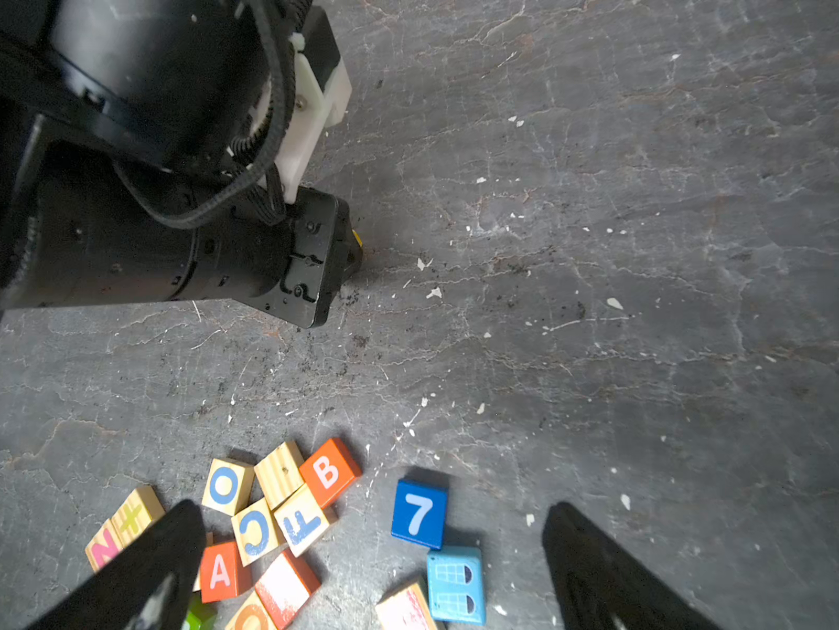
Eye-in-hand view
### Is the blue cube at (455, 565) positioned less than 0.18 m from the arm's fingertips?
Yes

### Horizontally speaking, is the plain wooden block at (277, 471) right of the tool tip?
No

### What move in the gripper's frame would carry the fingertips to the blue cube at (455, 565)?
Right 0.040 m, down 0.110 m, forward 0.052 m

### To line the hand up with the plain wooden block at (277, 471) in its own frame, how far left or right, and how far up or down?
Left 0.071 m, down 0.109 m

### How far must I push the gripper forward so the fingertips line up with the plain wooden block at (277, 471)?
0.108 m

